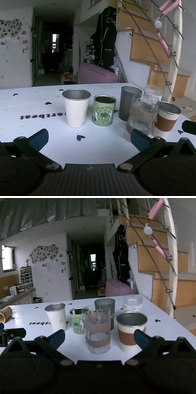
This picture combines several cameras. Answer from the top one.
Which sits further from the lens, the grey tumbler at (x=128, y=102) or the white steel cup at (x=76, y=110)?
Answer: grey tumbler
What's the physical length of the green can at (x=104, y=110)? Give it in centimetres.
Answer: 10.2
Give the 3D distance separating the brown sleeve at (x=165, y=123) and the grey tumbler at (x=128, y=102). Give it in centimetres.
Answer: 13.8
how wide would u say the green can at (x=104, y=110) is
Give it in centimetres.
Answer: 6.3
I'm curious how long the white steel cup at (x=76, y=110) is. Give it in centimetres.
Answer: 11.4
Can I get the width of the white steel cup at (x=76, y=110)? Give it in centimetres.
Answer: 6.4
